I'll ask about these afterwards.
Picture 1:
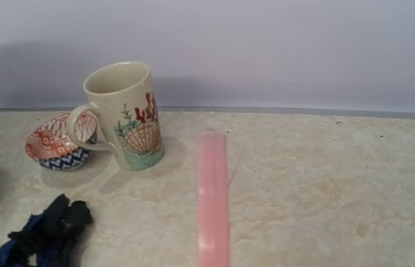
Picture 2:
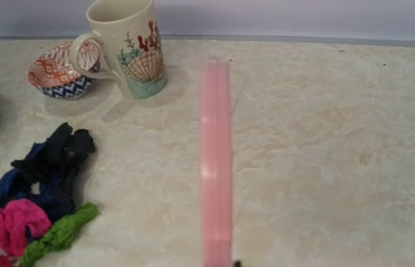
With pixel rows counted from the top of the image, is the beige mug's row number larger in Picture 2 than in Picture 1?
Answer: no
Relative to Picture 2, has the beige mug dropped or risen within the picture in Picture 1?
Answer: dropped
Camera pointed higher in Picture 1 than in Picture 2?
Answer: yes
